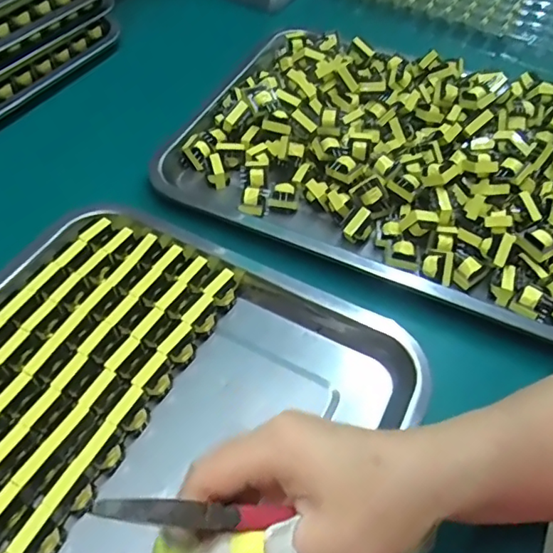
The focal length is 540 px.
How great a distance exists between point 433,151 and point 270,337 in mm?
210

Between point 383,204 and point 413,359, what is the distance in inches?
5.40

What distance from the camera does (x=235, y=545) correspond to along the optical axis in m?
0.213

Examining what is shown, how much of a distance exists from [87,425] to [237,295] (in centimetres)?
12.9

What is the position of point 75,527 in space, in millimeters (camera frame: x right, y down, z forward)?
(-109, 136, 311)

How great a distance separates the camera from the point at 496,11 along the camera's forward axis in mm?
623

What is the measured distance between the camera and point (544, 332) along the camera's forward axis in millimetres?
360

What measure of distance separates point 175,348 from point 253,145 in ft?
0.658

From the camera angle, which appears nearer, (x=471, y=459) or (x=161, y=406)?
(x=471, y=459)

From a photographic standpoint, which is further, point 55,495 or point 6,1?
point 6,1

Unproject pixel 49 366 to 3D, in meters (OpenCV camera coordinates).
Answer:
(-0.138, 0.054, 0.340)

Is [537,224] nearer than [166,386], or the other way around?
[166,386]

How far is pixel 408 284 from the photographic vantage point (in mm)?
383

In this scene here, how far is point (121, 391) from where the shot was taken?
332 millimetres

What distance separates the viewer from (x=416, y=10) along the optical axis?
620 mm

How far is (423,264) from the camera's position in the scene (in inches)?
15.55

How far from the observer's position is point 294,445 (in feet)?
0.742

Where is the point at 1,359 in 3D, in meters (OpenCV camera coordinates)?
(-0.167, 0.050, 0.340)

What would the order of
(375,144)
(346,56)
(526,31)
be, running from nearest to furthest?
(375,144)
(346,56)
(526,31)

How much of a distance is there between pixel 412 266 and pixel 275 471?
0.709 feet

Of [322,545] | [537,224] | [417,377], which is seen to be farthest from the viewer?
[537,224]

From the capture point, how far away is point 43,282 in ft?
1.221

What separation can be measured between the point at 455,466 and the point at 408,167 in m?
0.264
